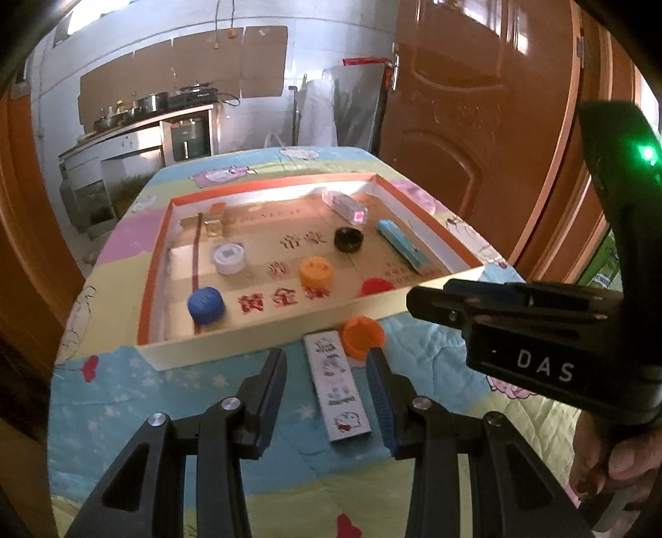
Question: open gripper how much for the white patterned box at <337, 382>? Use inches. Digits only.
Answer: 1.0

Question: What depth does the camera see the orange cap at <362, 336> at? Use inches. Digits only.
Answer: 7.1

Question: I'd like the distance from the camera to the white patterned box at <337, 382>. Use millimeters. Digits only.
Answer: 152

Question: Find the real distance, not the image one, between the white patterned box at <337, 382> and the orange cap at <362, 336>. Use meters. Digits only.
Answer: 0.042

